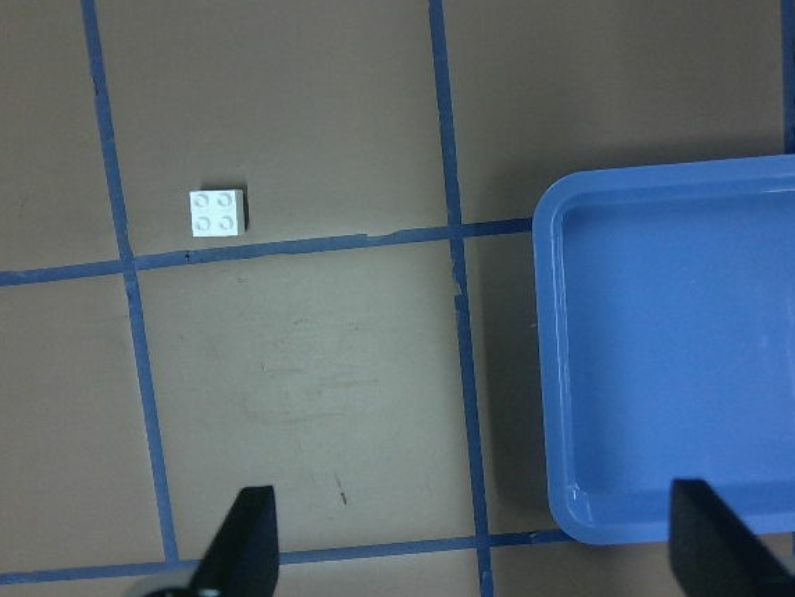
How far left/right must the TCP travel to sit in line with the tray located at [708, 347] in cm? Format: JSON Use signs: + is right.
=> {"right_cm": 19.6}
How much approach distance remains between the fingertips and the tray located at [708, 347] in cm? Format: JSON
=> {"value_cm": 30.7}
